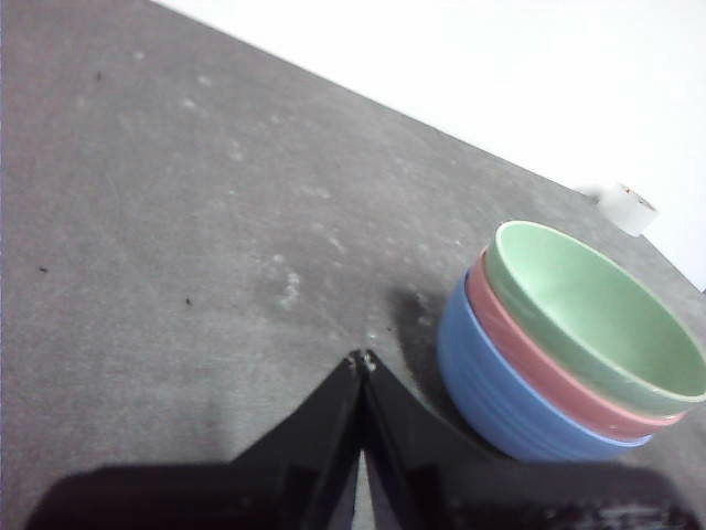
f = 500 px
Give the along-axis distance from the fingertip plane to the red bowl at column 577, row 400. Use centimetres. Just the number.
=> 11.2
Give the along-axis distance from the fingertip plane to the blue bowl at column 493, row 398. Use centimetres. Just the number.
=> 13.5
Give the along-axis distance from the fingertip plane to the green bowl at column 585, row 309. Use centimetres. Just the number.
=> 24.0
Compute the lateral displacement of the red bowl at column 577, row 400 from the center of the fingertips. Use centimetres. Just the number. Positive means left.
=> -10.9
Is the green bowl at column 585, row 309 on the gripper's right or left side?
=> right
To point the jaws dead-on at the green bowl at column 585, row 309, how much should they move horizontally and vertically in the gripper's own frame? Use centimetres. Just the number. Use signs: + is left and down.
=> [-16.8, 9.3]
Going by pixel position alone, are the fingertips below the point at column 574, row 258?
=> yes
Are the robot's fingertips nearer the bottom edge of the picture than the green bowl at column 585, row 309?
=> yes
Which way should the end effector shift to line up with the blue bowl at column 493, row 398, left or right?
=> right
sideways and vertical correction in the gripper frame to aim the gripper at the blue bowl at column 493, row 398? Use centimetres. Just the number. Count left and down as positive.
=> [-7.4, 9.9]
